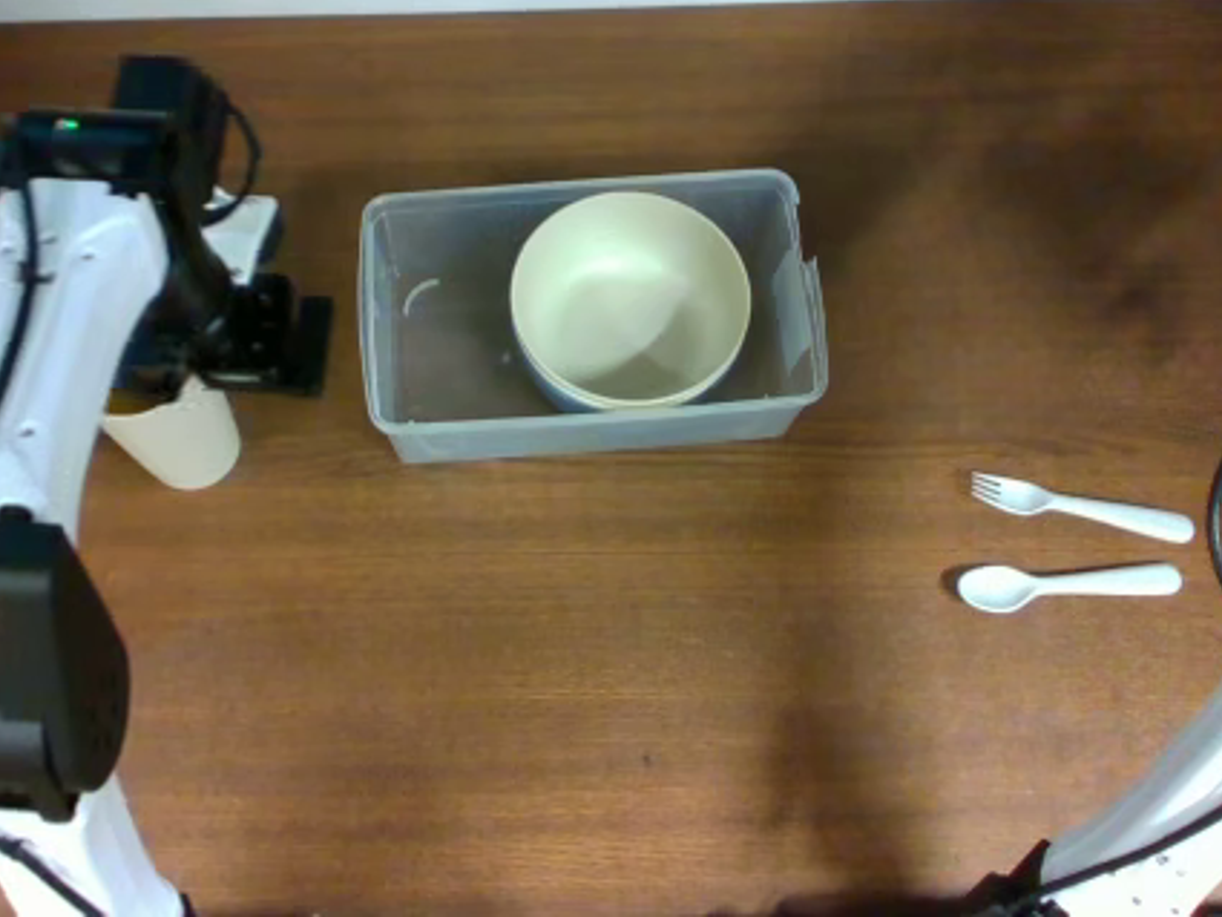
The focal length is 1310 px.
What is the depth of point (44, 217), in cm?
56.1
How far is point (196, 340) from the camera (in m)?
0.725
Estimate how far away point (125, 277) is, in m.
0.570
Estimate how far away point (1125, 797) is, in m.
0.676
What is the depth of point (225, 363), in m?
0.749
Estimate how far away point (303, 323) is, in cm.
77.8
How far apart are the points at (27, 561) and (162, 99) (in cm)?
30.5
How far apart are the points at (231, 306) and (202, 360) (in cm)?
3.8
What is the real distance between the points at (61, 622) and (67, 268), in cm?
15.7
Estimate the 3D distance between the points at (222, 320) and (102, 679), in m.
0.267
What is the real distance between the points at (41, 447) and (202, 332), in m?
0.235
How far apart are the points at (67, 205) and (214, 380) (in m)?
0.203
